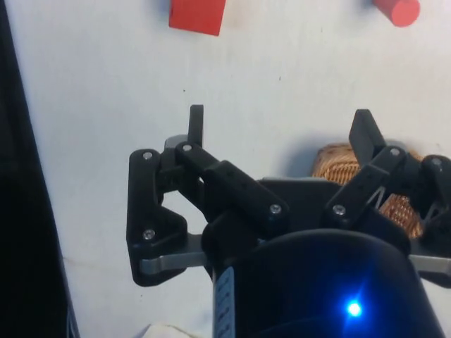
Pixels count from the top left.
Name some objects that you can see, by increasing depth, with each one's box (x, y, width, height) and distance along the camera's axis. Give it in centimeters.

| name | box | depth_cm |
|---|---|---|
| red block | [169, 0, 57, 36] | 40.3 |
| brown wicker basket | [312, 144, 110, 93] | 51.1 |

